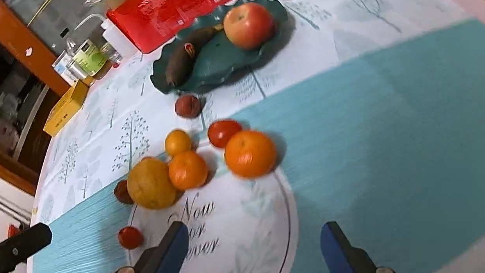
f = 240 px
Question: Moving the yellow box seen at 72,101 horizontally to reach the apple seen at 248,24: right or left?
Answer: right

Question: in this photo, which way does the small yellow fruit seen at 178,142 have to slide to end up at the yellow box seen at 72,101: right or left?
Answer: left

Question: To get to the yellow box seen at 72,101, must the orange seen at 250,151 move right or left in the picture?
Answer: left

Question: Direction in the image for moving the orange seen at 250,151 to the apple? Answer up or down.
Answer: up

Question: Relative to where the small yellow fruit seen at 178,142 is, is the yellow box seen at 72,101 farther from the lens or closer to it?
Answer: farther

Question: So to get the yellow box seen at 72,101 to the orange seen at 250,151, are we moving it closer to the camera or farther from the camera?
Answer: closer

